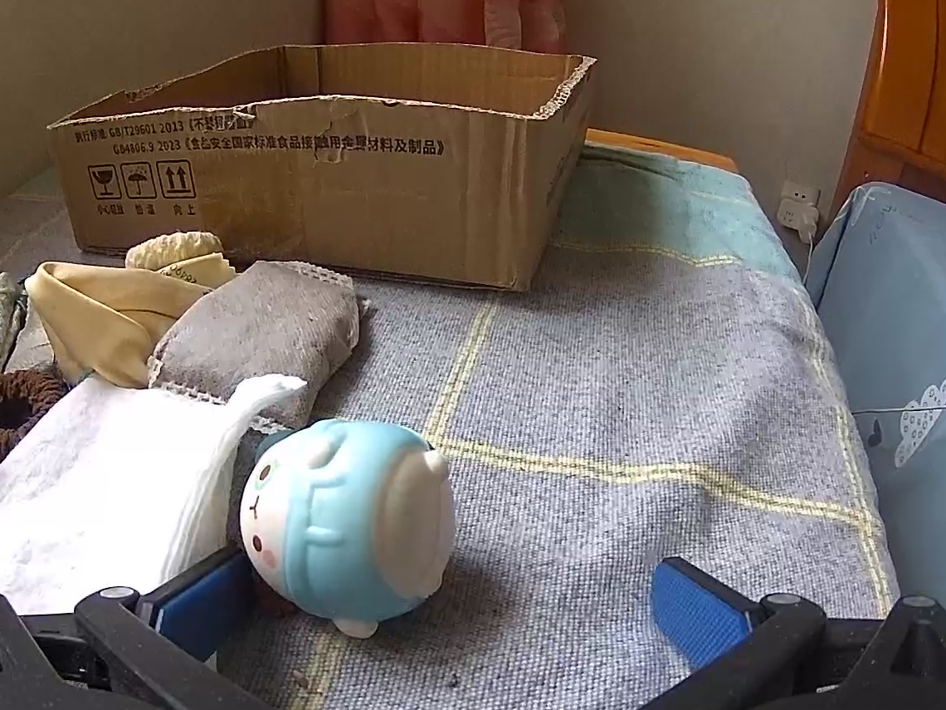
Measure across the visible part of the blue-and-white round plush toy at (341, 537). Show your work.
Real size ~ 4.0 cm
Endpoints: (310, 613), (389, 424)
Size in the image = sqrt((389 - 310)**2 + (613 - 424)**2) = 205 px
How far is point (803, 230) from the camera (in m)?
1.11
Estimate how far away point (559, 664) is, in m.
0.13
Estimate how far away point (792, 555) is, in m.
0.16
